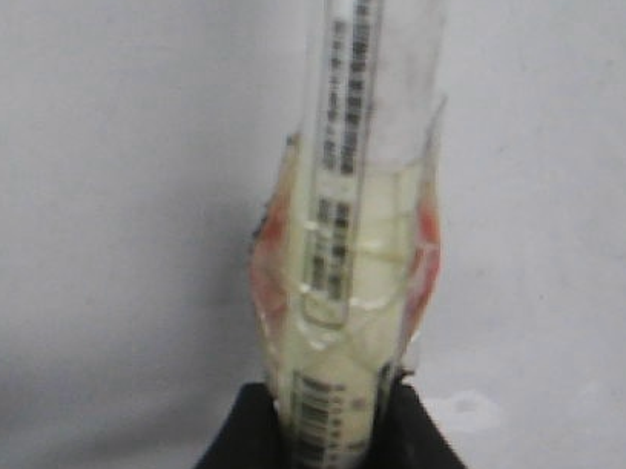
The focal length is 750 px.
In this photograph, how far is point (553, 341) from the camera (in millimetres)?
169

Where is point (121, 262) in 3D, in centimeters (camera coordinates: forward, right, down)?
(14.3, -3.6, 0.5)

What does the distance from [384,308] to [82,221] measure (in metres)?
0.07

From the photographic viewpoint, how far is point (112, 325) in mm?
148

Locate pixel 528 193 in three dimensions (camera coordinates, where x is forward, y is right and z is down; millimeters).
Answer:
(150, 43, -8)

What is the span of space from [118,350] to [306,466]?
0.06 metres

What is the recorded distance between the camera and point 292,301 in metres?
0.10

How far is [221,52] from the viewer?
0.13 m

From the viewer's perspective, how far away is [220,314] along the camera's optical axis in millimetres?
151

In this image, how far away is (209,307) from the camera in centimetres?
15.0

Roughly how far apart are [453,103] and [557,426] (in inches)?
3.46

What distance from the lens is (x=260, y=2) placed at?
127mm

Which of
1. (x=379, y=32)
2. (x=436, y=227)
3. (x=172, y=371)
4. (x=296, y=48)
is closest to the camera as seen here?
(x=379, y=32)

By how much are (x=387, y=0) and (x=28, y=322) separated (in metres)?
0.10

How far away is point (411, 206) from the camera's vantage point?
8.6cm

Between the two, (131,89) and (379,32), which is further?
(131,89)

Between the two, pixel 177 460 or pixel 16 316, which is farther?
pixel 177 460

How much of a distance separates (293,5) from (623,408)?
0.12m

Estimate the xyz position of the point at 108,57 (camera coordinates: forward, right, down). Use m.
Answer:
(0.127, -0.034, -0.029)

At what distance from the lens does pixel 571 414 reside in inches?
7.06

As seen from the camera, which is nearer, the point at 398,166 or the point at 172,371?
the point at 398,166

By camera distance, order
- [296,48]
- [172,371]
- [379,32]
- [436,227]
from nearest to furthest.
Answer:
[379,32], [436,227], [296,48], [172,371]
